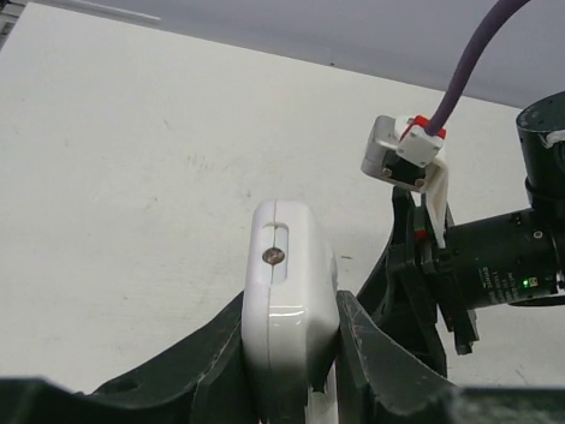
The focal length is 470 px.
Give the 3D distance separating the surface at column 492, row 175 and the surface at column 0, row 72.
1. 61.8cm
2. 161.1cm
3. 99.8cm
1

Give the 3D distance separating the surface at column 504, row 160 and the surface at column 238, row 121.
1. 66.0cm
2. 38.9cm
2

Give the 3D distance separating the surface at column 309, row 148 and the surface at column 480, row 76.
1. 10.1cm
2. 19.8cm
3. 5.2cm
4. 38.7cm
4

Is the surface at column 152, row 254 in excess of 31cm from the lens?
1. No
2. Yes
2

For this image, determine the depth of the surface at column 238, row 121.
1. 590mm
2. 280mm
1

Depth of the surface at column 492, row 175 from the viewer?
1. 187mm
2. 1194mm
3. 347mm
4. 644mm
4

